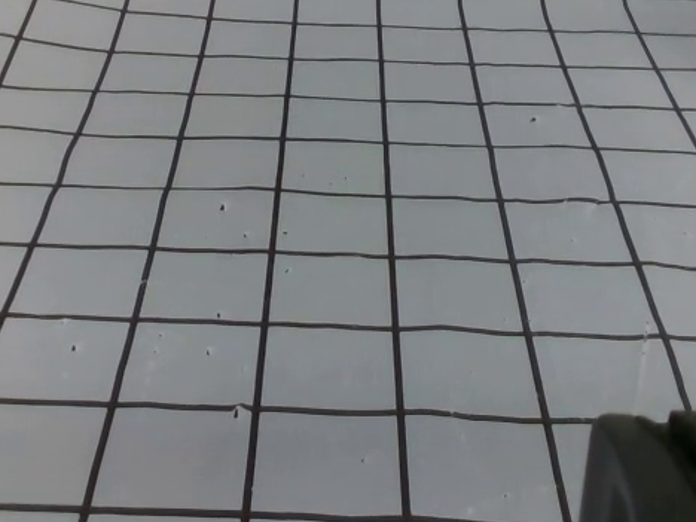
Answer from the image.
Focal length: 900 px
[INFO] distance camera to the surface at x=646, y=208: 409 millimeters
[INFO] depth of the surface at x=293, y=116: 448 millimeters
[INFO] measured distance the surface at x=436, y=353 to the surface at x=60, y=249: 159 millimeters
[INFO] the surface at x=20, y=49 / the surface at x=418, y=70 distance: 213 millimeters
